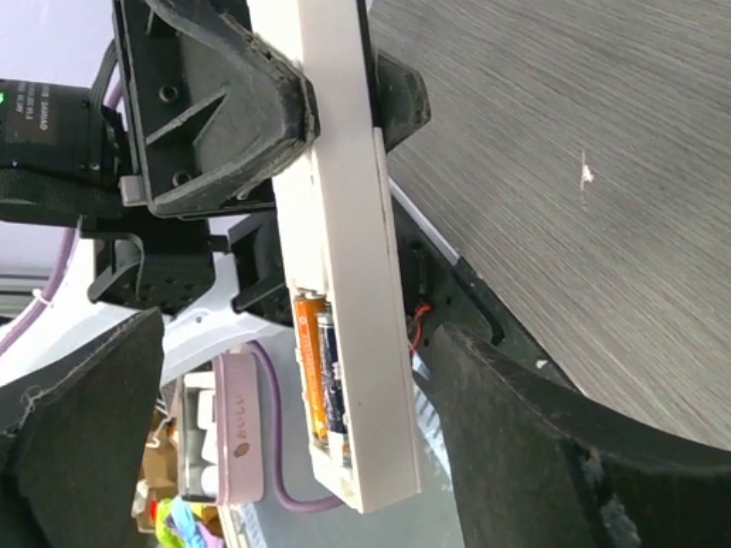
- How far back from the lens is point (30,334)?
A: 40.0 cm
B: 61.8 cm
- A
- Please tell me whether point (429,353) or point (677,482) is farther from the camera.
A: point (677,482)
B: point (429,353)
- B
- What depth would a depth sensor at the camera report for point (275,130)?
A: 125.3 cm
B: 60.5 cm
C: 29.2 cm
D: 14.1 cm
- D
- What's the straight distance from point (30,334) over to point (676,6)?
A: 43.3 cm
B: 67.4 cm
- A
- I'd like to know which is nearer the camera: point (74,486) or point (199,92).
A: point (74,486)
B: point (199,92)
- A
